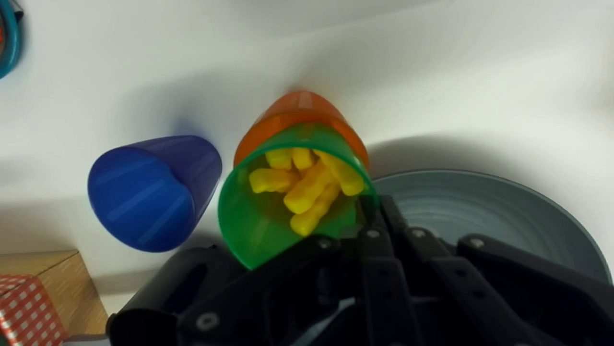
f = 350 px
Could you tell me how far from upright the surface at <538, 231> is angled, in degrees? 52
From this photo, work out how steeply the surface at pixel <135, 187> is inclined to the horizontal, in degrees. 86
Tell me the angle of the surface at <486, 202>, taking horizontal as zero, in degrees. 26
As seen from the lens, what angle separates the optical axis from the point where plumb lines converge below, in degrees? 25
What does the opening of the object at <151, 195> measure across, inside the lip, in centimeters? 7.5
